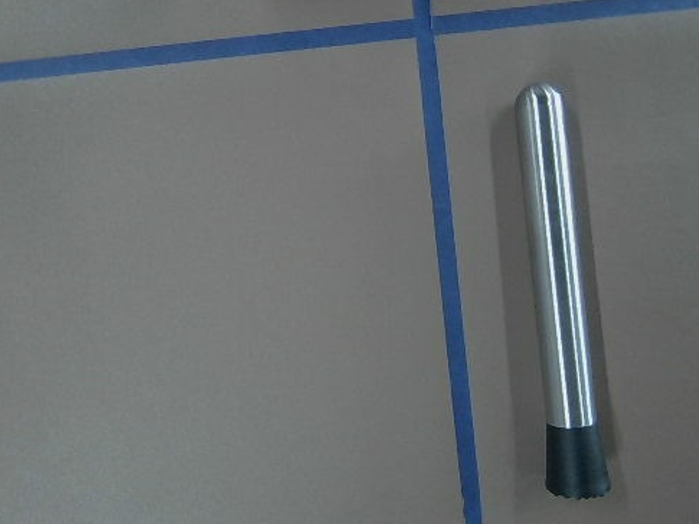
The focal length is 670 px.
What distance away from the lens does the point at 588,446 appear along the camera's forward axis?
33.6 cm

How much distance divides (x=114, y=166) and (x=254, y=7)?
11.0cm

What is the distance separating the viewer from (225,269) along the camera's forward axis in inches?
13.98

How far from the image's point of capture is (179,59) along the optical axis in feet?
1.146

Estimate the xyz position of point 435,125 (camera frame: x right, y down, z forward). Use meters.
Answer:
(0.045, -0.071, 0.349)

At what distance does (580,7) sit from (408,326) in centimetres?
18.9

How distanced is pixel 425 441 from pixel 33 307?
22.0cm

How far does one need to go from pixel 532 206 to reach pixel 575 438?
0.119 metres

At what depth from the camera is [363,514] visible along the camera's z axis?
36.1 cm

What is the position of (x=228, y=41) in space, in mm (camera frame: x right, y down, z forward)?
(-63, -115, 348)

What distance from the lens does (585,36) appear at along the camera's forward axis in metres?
0.345

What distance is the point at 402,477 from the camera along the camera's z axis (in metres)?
0.359

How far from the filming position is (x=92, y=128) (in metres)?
0.352

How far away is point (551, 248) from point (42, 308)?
26.7cm

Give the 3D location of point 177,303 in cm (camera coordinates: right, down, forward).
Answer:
(-9.1, 2.2, 35.7)

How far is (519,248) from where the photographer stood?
0.352 m

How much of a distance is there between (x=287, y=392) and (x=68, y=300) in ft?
0.412

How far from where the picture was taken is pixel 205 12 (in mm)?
348
